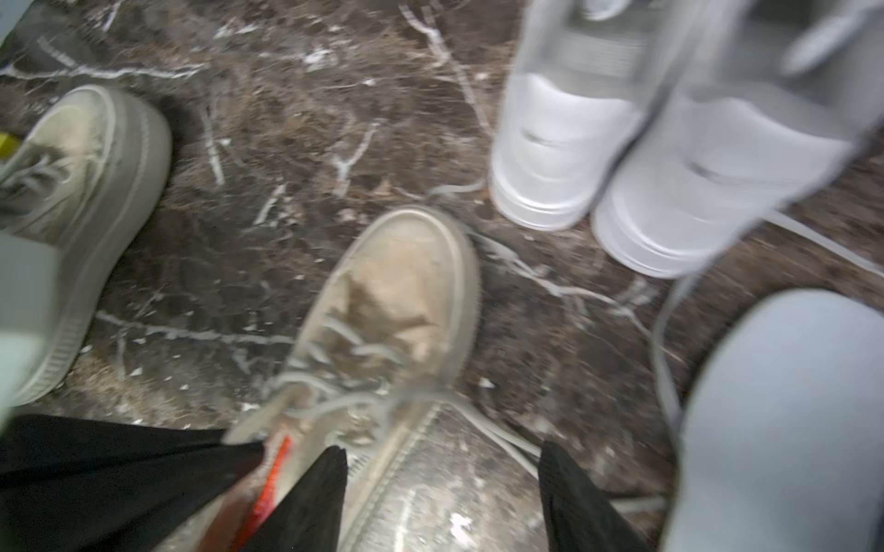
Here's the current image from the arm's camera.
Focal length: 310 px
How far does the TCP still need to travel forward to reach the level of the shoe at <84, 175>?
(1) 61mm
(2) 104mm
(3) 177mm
3

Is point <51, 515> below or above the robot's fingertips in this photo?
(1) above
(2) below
2

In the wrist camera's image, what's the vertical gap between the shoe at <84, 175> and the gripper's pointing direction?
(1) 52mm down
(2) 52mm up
2

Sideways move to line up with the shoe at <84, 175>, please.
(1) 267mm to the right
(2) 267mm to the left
2

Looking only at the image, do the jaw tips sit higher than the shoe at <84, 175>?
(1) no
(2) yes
1

